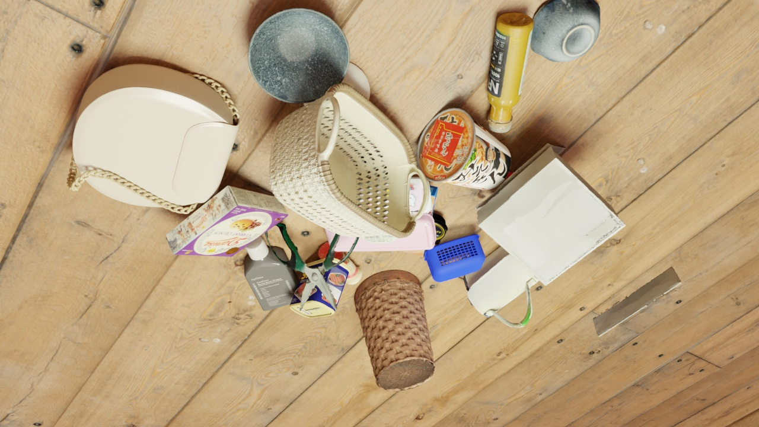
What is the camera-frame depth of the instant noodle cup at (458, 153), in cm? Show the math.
Edges: (416, 155), (511, 155)
Actual span across the view ~ 15.7 cm
Span in pixels = 511 - 416 = 95 px
Focal length ~ 540 px
Depth = focal length * actual span / span in pixels = 540 * 15.7 / 95 = 89.2 cm
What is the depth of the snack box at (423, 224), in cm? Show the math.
Edges: (437, 186), (391, 251)
Actual span across the view ~ 14.6 cm
Span in pixels = sqrt((437 - 391)**2 + (251 - 186)**2) = 80 px
Depth = focal length * actual span / span in pixels = 540 * 14.6 / 80 = 98.5 cm
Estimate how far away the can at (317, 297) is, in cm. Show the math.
Edges: (348, 259), (322, 316)
Actual span across the view ~ 11.8 cm
Span in pixels = sqrt((348 - 322)**2 + (316 - 259)**2) = 63 px
Depth = focal length * actual span / span in pixels = 540 * 11.8 / 63 = 101.1 cm
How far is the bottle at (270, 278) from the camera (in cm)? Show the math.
Edges: (253, 241), (286, 305)
Actual span across the view ~ 13.9 cm
Span in pixels = sqrt((286 - 253)**2 + (305 - 241)**2) = 72 px
Depth = focal length * actual span / span in pixels = 540 * 13.9 / 72 = 104.2 cm
